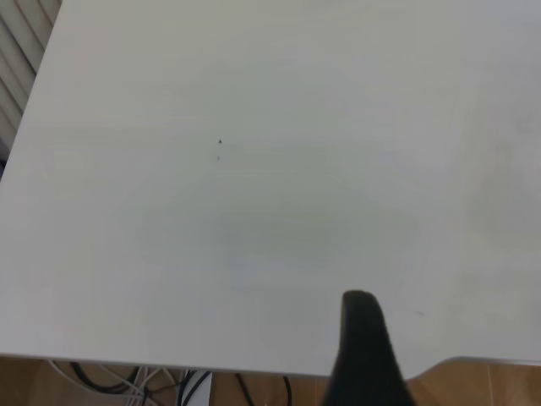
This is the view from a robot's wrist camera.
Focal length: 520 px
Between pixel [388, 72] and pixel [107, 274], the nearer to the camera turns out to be pixel [107, 274].
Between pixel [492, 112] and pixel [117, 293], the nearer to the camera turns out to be pixel [117, 293].
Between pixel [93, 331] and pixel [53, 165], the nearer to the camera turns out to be pixel [93, 331].
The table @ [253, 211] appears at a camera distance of 21.0 inches.
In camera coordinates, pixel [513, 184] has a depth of 21.2 inches.
